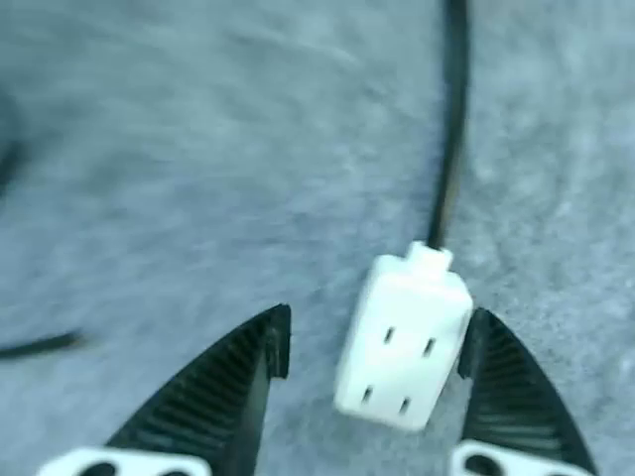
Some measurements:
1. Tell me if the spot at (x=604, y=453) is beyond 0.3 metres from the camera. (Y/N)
N
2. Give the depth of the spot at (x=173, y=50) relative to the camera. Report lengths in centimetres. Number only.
12.0
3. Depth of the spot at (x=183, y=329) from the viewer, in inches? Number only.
6.3
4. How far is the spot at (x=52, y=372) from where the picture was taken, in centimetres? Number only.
17.2
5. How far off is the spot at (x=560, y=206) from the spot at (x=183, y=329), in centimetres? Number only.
12.9
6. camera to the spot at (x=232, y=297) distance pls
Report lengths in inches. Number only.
6.0
